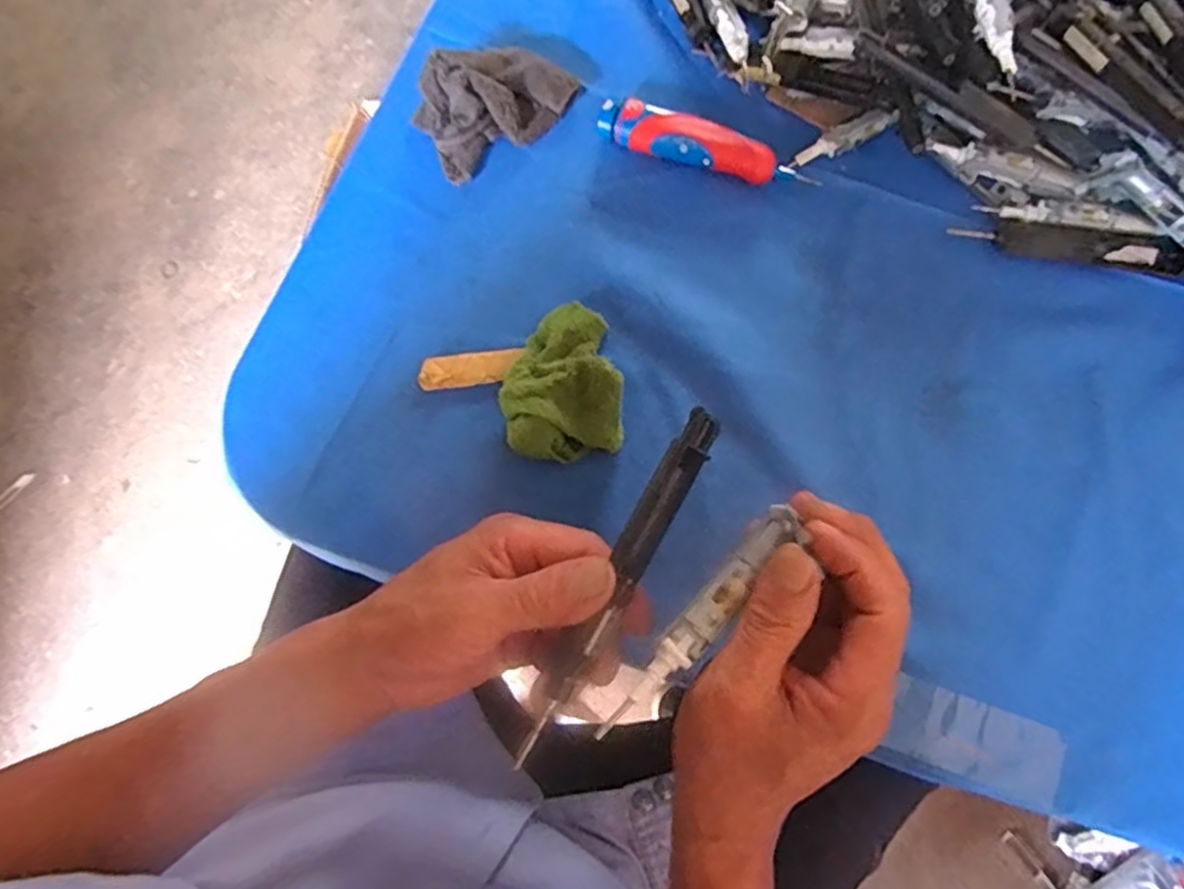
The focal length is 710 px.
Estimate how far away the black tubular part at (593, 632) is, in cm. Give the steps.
Edge pixels: (708, 415), (515, 766)
Actual size parallel to the image plane ≈ 17.7 cm
Size in the image = √((708 - 515)² + (766 - 415)²) = 401 px
Depth = focal length · actual size / size in the image = 710 · 17.7 / 401 = 31.3 cm
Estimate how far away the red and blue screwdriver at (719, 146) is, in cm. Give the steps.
Edge pixels: (598, 117), (815, 181)
Actual size parallel to the image plane ≈ 16.1 cm
Size in the image = √((815 - 598)² + (181 - 117)²) = 226 px
Depth = focal length · actual size / size in the image = 710 · 16.1 / 226 = 50.6 cm
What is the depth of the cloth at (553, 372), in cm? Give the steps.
Edge pixels: (563, 304), (562, 463)
Actual size parallel to the image plane ≈ 9.9 cm
Size in the image = √((563 - 562)² + (463 - 304)²) = 159 px
Depth = focal length · actual size / size in the image = 710 · 9.9 / 159 = 44.2 cm
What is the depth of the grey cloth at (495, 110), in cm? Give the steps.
Edge pixels: (419, 89), (581, 89)
Actual size parallel to the image plane ≈ 11.8 cm
Size in the image = 581 - 419 = 162 px
Depth = focal length · actual size / size in the image = 710 · 11.8 / 162 = 51.7 cm
